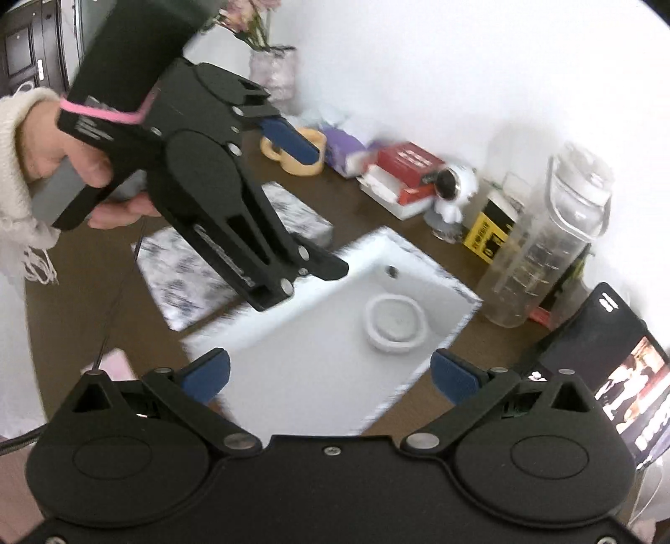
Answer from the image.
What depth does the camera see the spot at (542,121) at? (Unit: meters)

About 0.362 m from the camera.

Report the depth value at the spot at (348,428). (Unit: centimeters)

It's about 29.1 cm away.

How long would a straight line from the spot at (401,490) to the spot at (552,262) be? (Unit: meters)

Just about 0.374 m.

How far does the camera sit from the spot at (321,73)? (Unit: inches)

About 26.1 in.

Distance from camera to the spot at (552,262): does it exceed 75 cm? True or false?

false

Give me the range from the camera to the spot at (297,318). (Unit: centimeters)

36.9 cm or so.

